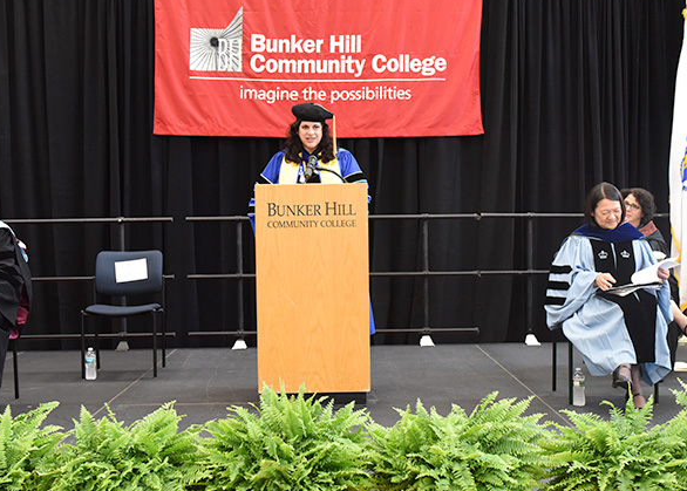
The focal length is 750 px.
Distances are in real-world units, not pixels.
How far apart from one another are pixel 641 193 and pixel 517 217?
126cm

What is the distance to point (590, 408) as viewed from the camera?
12.4 feet

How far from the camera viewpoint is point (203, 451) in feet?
6.93

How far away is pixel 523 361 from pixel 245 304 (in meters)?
2.18

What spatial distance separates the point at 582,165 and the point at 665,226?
86 centimetres

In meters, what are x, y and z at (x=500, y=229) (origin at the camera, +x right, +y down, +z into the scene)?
(1.24, -0.13, 5.95)

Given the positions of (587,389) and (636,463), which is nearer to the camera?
(636,463)

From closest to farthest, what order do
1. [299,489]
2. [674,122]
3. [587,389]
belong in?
1. [299,489]
2. [587,389]
3. [674,122]

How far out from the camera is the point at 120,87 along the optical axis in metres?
5.70

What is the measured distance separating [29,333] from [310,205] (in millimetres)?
3321

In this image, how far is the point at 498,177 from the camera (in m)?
5.92

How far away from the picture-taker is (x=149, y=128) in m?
5.73

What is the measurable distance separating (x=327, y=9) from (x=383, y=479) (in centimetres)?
431

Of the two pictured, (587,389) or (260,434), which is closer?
(260,434)

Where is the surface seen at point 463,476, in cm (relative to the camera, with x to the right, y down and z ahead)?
(33, 63, 203)

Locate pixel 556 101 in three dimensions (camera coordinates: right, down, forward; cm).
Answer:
(167, -113, 593)

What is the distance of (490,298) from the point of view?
5.94 meters

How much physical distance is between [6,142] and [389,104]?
2.95 meters

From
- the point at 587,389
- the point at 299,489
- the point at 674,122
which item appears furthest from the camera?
the point at 674,122

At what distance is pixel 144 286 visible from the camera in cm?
485

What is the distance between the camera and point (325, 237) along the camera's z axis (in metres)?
3.56

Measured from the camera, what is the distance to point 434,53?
570cm
